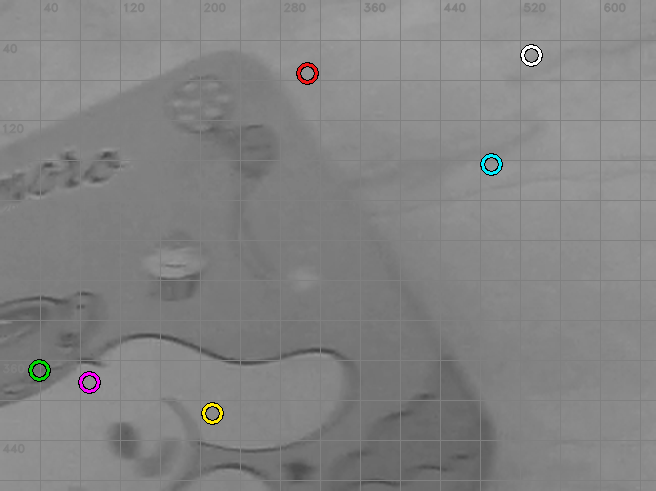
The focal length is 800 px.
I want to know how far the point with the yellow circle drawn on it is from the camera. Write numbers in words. Seventeen centimetres
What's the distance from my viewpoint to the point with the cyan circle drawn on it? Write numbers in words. Twenty-seven centimetres
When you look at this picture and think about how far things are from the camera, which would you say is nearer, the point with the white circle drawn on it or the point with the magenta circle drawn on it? The point with the magenta circle drawn on it
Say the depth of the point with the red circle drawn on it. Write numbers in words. Thirty centimetres
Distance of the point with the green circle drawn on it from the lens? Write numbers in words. Eighteen centimetres
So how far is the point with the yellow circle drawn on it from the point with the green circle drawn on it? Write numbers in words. Four centimetres
